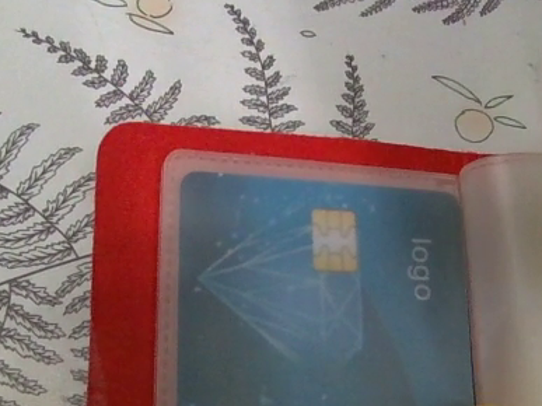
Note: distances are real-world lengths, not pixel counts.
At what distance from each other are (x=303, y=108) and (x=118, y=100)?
0.04 meters

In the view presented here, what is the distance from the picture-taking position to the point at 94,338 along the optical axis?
81mm

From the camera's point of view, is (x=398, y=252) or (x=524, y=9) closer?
(x=398, y=252)

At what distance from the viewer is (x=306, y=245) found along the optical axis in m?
0.09

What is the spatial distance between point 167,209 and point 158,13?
0.05 m

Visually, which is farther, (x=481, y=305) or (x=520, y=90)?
(x=520, y=90)

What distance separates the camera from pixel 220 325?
0.279ft

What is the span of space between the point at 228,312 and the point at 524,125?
3.12 inches

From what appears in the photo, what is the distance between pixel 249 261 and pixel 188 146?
2.2 centimetres

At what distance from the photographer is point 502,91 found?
0.12 m

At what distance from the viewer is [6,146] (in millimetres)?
106

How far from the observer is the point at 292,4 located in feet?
0.40

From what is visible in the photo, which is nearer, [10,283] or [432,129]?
[10,283]

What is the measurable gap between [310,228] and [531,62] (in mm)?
71

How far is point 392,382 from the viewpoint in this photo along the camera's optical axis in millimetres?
90

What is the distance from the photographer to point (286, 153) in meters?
0.10

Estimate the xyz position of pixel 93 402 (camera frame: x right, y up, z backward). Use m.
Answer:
(-0.027, -0.030, -0.079)

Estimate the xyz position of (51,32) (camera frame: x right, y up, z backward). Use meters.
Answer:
(-0.046, 0.035, -0.114)

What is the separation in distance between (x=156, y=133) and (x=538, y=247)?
73 mm

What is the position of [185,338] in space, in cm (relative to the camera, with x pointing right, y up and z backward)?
(-1.3, -2.1, -8.3)

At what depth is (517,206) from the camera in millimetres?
104
